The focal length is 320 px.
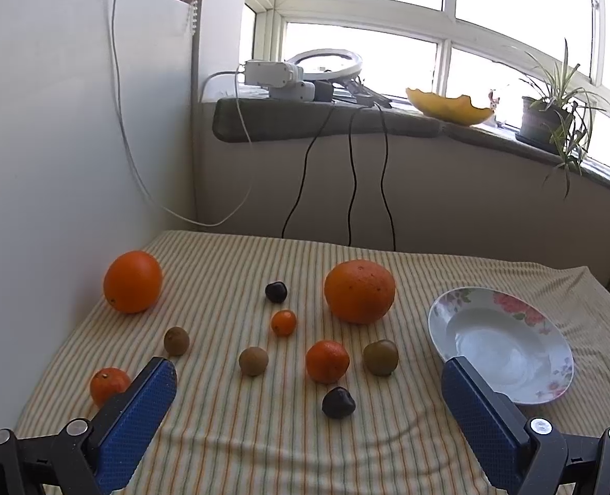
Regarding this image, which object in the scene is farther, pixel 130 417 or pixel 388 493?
pixel 388 493

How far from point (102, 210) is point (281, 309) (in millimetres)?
249

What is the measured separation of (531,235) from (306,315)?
1.946ft

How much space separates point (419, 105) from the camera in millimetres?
572

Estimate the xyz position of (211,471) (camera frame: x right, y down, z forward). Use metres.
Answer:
(-0.067, 0.156, 0.176)

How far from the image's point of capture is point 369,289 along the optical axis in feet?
0.994

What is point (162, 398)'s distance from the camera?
0.290ft

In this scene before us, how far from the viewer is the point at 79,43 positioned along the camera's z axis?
0.713 ft

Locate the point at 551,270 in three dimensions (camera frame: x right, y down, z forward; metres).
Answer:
(0.445, 0.034, 0.448)

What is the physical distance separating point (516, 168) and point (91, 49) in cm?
73.2

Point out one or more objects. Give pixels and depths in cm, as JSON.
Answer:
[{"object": "tiny orange fruit", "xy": [283, 322], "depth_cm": 30.5}, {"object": "dark fruit", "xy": [275, 291], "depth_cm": 34.9}, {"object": "greenish-brown fruit", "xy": [381, 357], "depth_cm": 26.2}, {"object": "small tangerine", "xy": [108, 385], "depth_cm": 19.7}, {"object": "large orange", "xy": [359, 291], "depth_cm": 30.3}, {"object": "plate", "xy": [548, 327], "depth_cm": 28.4}]

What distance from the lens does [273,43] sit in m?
1.071

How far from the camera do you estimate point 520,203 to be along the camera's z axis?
22.44 inches

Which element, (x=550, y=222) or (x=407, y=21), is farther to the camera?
(x=407, y=21)

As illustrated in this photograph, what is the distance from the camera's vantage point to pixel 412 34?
102.3 centimetres

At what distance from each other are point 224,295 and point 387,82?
1.196 m

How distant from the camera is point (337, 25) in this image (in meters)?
1.050

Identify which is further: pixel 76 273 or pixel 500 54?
pixel 500 54
